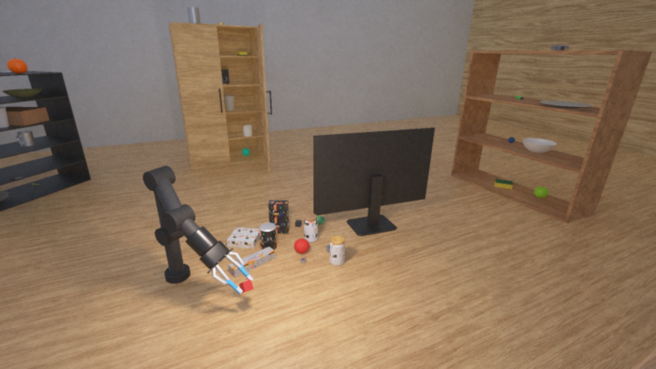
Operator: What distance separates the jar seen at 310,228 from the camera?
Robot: 4.9 feet
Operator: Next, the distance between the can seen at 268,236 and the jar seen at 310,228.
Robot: 0.6 feet
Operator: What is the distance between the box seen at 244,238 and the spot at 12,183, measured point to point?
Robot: 6.0 feet
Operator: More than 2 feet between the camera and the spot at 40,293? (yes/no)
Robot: yes
